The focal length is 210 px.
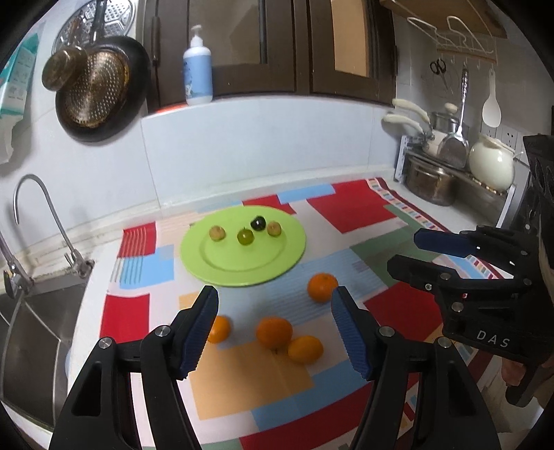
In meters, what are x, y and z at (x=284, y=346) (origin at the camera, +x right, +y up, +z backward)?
(0.011, -0.130, -0.224)

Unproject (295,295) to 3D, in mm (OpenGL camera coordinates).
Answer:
(30, -85, -287)

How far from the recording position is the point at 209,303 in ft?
0.332

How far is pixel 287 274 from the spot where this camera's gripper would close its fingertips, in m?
0.193

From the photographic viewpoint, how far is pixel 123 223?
15.76 inches

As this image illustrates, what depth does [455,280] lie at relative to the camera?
0.273 feet

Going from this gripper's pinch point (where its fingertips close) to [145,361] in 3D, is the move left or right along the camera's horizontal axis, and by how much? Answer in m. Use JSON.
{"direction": "left", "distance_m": 0.045}

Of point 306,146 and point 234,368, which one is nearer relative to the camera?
point 234,368

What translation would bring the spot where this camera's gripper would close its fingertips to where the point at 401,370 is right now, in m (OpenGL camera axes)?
(0.043, -0.011, 0.079)

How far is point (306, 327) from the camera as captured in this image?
0.245 metres

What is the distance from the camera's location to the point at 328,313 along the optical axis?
0.260m

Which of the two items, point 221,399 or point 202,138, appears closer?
point 221,399

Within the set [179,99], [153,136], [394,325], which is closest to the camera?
[394,325]

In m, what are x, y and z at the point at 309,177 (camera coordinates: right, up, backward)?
(0.090, 0.147, -0.528)

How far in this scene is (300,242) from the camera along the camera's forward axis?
13.99 inches

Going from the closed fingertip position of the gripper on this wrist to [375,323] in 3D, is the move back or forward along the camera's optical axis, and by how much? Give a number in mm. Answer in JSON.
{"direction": "back", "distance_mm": 51}

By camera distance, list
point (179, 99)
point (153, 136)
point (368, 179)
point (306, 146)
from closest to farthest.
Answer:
1. point (153, 136)
2. point (179, 99)
3. point (306, 146)
4. point (368, 179)

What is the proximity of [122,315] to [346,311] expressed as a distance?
31.3 centimetres

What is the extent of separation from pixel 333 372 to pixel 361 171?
0.551 m

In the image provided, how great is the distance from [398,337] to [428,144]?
66.0cm

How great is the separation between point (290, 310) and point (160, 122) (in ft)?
1.362

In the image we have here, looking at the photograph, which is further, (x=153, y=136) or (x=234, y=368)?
(x=153, y=136)

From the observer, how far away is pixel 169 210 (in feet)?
1.428

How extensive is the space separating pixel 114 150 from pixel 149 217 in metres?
0.174

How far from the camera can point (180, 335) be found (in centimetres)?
7.3

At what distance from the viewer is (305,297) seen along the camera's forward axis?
0.928ft

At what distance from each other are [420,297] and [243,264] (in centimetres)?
28.9
